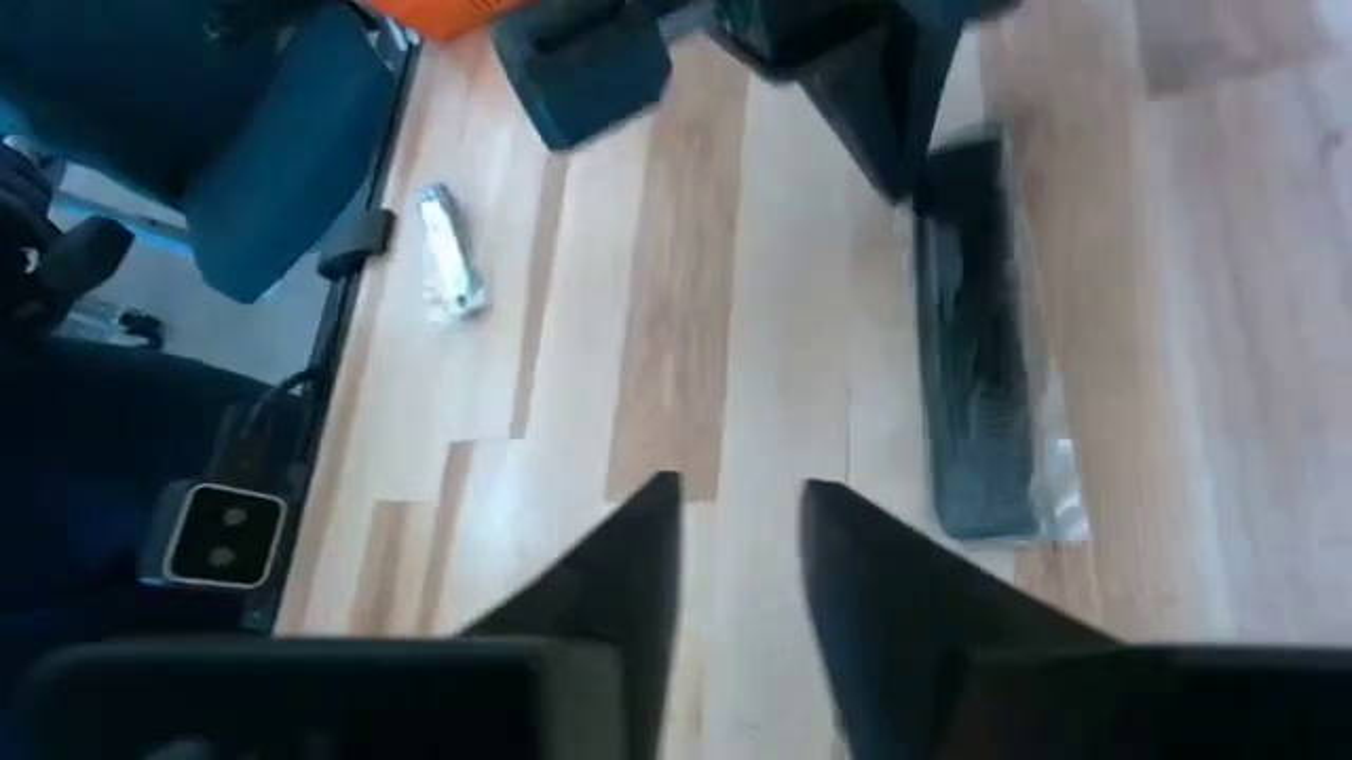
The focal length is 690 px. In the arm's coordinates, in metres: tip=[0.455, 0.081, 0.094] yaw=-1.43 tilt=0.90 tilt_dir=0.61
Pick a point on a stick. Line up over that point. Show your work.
Stick: at (977, 340)
Where the gripper would land: (901, 578)
Error right in the picture ≈ 0.031 m
Error up in the picture ≈ 0.063 m
Picture right, in the arm's axes = (cos(yaw), sin(yaw)) = (cos(-1.43), sin(-1.43)) = (0.140, -0.990)
Picture up, in the arm's axes = (-sin(yaw), cos(yaw)) = (0.990, 0.140)
Move = error right × picture right + error up × picture up = 0.031 × (0.140, -0.990) + 0.063 × (0.990, 0.140) = (0.067, -0.022) m
Target = tip + move = (0.455, 0.081) + (0.067, -0.022) = (0.522, 0.059) m
Length of the move = √(0.067² + (-0.022)²) = 0.071 m
Lined up before the move (within 0.02 m)? 0.071 ≥ 0.02, so no
